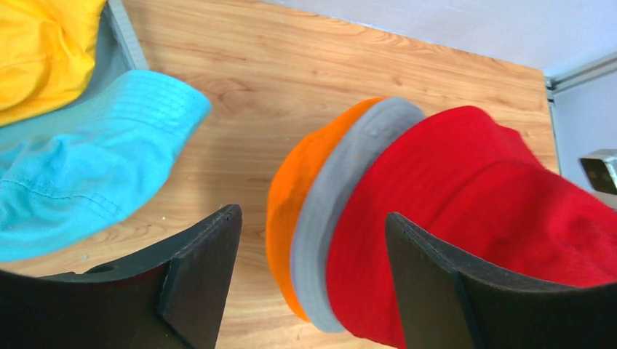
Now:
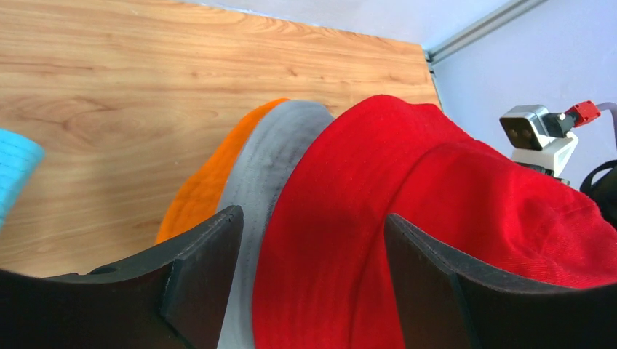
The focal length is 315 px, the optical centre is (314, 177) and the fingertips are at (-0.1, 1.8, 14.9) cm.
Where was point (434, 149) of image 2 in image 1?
[501, 161]
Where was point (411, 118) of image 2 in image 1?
[488, 131]
